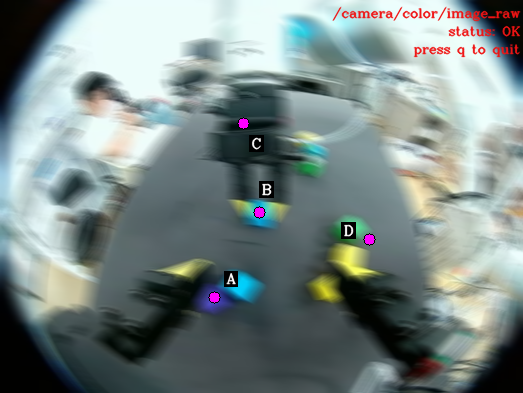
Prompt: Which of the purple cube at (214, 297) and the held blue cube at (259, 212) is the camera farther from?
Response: the held blue cube

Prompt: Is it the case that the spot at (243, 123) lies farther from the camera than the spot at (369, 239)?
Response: no

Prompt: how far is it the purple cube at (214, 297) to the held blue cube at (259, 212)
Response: 139 millimeters

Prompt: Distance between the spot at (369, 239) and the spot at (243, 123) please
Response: 270 millimeters

